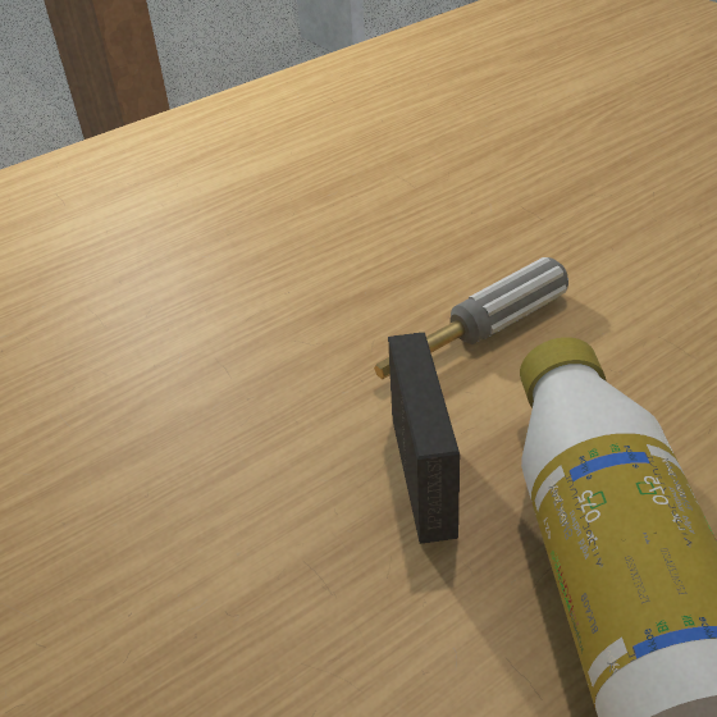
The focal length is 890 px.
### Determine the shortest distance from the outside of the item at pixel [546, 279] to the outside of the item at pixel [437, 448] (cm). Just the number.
1.7

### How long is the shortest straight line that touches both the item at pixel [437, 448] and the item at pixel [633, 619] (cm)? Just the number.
2.4

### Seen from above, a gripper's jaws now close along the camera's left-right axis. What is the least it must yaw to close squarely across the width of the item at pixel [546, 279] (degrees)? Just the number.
57

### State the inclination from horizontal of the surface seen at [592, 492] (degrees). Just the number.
30

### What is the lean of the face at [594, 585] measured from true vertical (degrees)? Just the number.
39

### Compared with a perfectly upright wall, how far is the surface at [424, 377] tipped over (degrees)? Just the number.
90

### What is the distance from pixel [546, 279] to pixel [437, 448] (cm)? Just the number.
14.1

